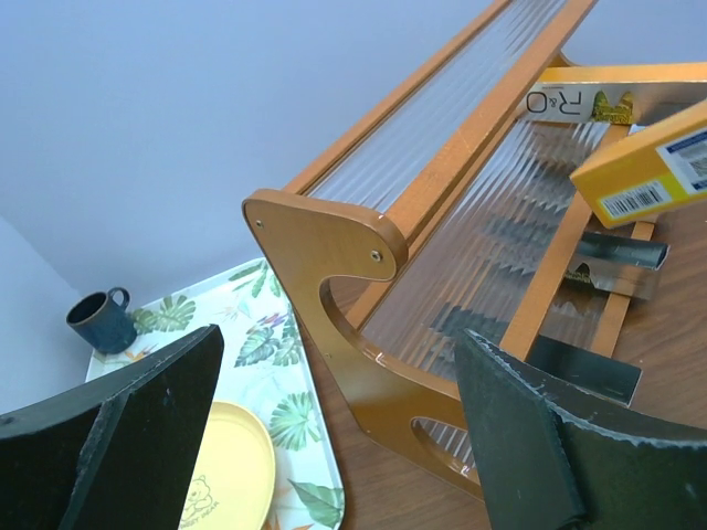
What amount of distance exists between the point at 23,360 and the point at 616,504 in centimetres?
67.2

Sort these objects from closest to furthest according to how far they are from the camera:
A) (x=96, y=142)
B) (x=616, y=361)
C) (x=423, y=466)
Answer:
(x=616, y=361)
(x=423, y=466)
(x=96, y=142)

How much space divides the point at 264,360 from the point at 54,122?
40.2 centimetres

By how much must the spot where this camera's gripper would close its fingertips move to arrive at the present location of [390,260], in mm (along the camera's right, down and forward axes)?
(22, -28, 55)

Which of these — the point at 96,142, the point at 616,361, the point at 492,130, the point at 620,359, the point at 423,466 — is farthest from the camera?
the point at 96,142

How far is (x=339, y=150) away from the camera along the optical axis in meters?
0.291

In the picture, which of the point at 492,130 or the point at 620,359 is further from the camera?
the point at 620,359

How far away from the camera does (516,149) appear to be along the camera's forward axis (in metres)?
0.529

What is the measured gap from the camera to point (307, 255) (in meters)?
0.248

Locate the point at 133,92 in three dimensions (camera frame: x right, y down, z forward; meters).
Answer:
(-0.287, -0.223, 0.538)

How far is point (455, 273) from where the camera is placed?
1.571 ft

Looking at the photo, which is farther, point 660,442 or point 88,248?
point 88,248

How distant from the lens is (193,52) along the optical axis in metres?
0.527

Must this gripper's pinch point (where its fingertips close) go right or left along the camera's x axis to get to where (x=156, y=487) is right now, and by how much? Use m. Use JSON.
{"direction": "left", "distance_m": 0.039}

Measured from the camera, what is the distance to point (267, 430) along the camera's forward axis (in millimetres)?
479

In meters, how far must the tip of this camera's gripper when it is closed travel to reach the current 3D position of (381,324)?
0.260

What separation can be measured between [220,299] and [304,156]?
0.841ft

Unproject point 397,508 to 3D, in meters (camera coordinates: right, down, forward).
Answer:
(0.034, 0.219, 0.391)

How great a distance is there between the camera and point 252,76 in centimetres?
55.9

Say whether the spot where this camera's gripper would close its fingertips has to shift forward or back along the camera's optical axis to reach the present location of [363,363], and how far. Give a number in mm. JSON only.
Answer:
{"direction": "forward", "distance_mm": 163}

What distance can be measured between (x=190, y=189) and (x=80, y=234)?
0.590 feet

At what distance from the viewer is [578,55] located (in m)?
0.643

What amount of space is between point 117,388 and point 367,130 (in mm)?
252

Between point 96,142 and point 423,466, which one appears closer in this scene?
point 423,466

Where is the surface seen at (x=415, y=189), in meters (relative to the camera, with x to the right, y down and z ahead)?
(0.029, -0.042, 0.229)

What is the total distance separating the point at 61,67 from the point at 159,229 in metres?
0.239

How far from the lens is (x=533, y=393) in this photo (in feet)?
0.294
